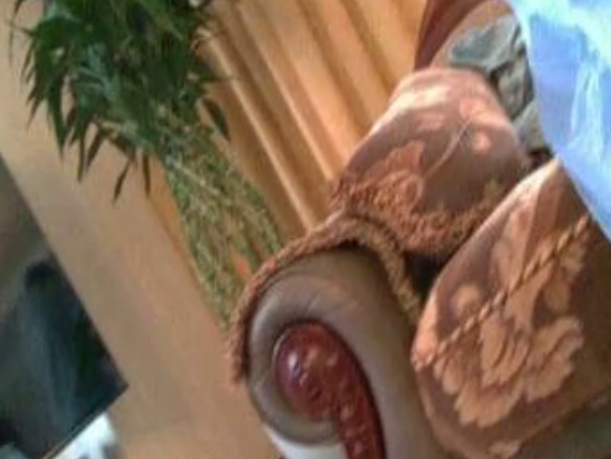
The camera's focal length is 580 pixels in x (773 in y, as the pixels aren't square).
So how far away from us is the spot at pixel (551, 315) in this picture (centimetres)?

70.6 centimetres

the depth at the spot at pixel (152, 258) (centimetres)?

270.6 centimetres

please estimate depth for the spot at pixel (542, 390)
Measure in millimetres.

718 millimetres

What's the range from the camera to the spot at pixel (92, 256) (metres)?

2.501 metres

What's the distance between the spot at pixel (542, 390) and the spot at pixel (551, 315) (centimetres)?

7.5 centimetres

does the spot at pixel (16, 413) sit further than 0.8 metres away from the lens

yes

